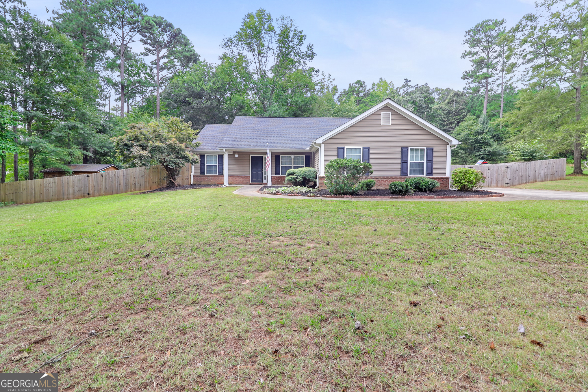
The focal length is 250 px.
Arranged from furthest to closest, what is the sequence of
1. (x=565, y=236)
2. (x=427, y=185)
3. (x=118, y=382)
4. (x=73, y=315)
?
(x=427, y=185) > (x=565, y=236) > (x=73, y=315) > (x=118, y=382)

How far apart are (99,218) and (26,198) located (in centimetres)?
1143

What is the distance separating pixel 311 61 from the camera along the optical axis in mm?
33125

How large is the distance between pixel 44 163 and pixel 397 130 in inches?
952

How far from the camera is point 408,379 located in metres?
1.70

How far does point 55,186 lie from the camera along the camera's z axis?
13.8 metres

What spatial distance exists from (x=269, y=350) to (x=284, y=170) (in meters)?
16.8

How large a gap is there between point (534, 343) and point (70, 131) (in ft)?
77.7

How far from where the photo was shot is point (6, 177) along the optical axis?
77.3ft

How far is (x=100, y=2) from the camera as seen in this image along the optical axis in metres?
25.0

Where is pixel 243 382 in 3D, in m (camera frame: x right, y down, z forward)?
(-0.34, 1.26, 1.69)

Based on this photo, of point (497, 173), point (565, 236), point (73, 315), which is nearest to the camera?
point (73, 315)

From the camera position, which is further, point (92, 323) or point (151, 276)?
point (151, 276)

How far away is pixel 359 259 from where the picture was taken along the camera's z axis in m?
3.73

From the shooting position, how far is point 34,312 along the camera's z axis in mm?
2510

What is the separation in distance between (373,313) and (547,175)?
22.8m

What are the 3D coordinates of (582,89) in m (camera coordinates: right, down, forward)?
(22.95, -8.45, 20.02)

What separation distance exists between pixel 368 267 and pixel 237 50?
35029mm

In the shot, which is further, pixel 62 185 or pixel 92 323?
pixel 62 185

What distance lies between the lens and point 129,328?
88.7 inches

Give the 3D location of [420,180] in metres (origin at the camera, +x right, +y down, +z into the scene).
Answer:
(5.73, -0.68, 11.39)

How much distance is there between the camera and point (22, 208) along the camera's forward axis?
10.2 m

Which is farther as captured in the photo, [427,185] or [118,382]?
[427,185]
